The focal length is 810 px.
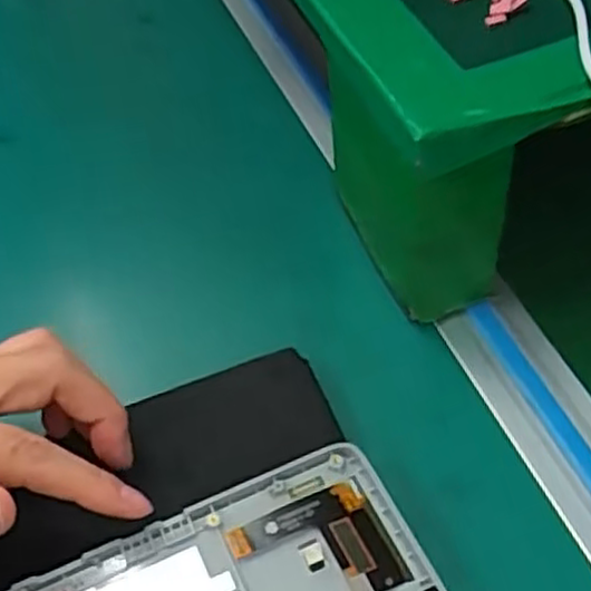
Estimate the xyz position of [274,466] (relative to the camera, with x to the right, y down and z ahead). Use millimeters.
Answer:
(-8, 66, 305)

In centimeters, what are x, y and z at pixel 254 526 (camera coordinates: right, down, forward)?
(-1.5, 8.4, 29.0)

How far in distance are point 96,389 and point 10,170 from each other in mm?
632

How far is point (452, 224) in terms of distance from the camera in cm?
32.6

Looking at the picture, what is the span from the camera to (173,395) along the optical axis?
342 millimetres

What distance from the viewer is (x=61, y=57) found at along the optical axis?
741mm

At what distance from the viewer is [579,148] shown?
379 millimetres

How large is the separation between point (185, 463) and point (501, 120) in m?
0.174

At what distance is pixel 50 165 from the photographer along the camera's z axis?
2.816 feet

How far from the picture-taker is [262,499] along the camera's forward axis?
11.79 inches

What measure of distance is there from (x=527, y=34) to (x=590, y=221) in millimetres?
124

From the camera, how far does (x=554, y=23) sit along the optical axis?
316mm

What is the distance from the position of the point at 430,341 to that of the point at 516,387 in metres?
0.048

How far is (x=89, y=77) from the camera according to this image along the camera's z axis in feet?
2.461

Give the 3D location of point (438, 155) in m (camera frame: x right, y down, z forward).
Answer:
(0.051, -0.050, 0.295)

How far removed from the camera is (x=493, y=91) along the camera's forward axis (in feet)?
0.966

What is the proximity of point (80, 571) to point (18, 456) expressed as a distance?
5.0 centimetres
